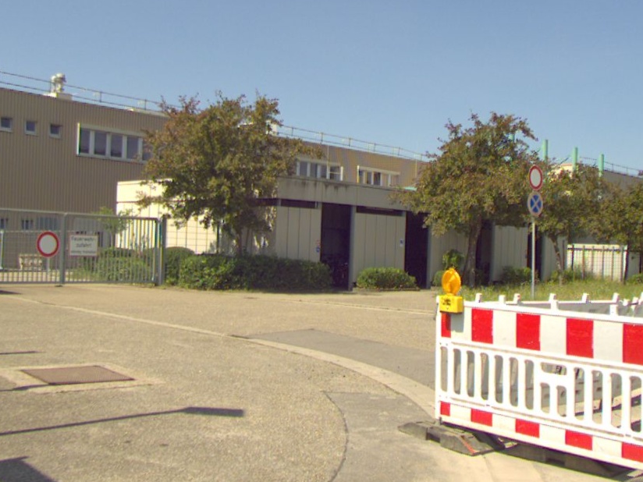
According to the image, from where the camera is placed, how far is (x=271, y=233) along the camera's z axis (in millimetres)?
25170

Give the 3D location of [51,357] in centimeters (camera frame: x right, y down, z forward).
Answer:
(-303, 126, 851)

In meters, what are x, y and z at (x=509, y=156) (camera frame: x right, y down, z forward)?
(5.92, -2.58, 24.98)

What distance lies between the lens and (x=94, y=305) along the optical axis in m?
15.9

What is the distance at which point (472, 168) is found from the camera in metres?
22.5

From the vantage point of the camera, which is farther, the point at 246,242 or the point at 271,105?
the point at 246,242

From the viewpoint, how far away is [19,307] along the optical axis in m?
14.3

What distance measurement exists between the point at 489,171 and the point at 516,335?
19.8m

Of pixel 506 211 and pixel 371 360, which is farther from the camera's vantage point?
pixel 506 211

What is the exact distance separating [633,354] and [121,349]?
6.26m

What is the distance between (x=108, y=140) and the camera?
2062 inches

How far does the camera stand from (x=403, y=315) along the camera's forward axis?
1542 cm

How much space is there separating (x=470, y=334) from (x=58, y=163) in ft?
124

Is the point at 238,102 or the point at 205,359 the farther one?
the point at 238,102

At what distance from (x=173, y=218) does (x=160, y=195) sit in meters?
4.49

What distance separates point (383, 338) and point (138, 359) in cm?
441

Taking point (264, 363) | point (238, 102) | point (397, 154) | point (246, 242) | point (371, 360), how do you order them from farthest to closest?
1. point (397, 154)
2. point (246, 242)
3. point (238, 102)
4. point (371, 360)
5. point (264, 363)

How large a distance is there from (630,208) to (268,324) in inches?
996

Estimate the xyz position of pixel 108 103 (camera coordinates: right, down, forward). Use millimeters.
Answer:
(-12022, -7458, 42827)

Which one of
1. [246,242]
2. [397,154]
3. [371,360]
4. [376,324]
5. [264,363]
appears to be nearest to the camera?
[264,363]

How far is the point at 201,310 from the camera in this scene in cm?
1539

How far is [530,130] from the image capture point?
24.7 meters

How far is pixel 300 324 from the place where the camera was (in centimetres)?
1337
